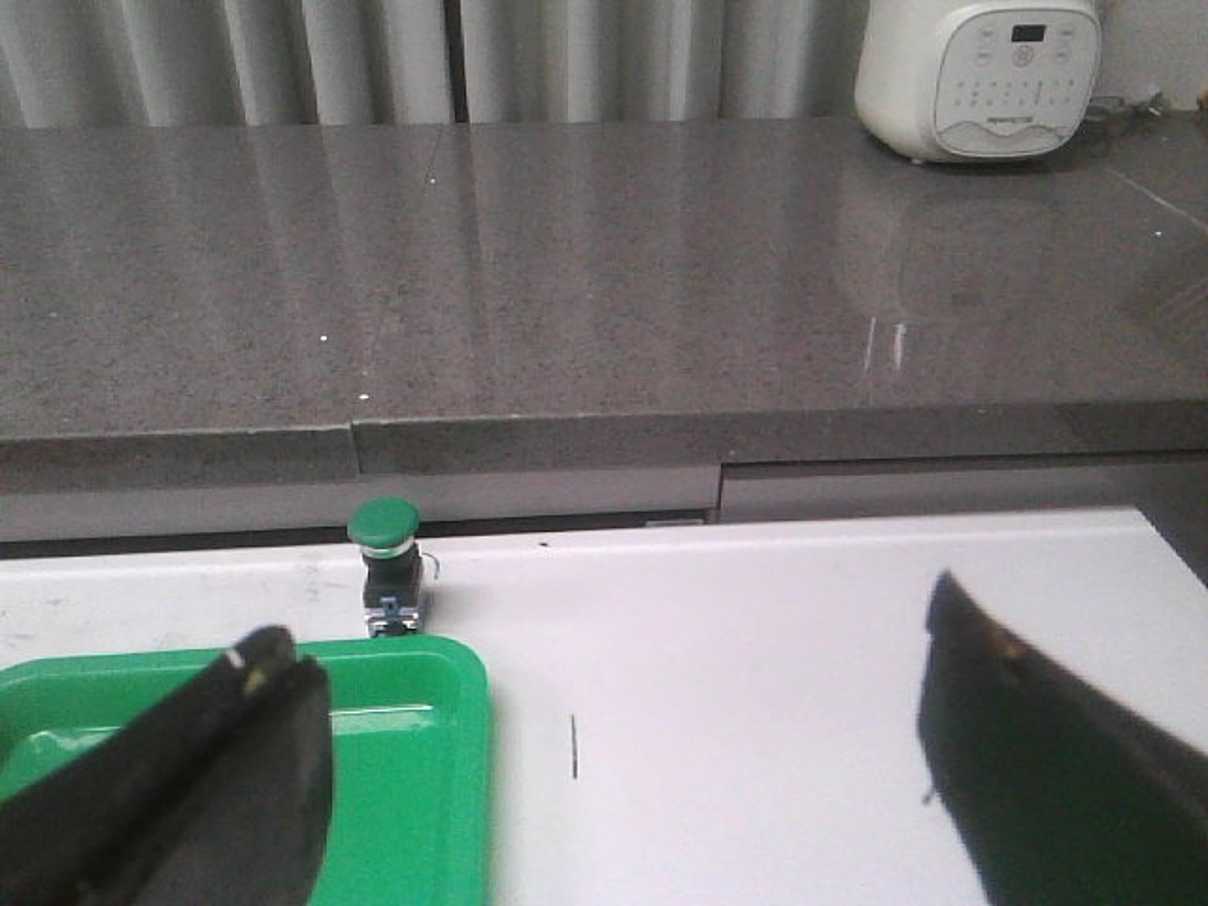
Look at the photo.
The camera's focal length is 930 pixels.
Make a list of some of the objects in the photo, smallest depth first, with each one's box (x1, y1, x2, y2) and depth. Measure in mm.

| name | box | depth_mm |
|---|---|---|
| green plastic tray | [0, 636, 489, 906] | 487 |
| white rice cooker | [855, 0, 1102, 162] | 870 |

